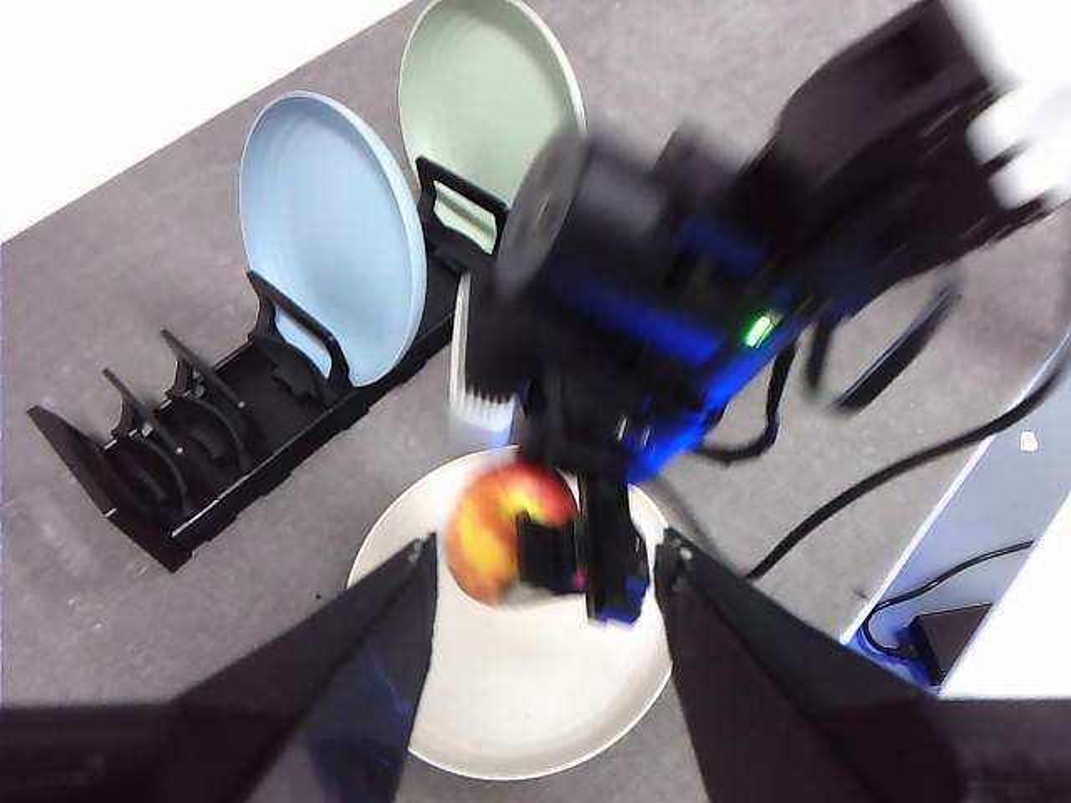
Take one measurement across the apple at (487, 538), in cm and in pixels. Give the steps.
Actual span ≈ 5.4 cm
Endpoints: (453, 577), (549, 468)
Apparent span = √((549 − 453)² + (577 − 468)²) = 145 px
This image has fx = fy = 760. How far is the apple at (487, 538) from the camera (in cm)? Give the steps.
Depth = focal length × actual span / apparent span = 760 × 5.4 / 145 = 28.3 cm
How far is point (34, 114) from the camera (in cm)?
69.0
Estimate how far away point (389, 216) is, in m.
0.496
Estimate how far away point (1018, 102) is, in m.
0.211
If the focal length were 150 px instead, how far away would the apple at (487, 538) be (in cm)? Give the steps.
Depth = focal length × actual span / apparent span = 150 × 5.4 / 145 = 5.6 cm
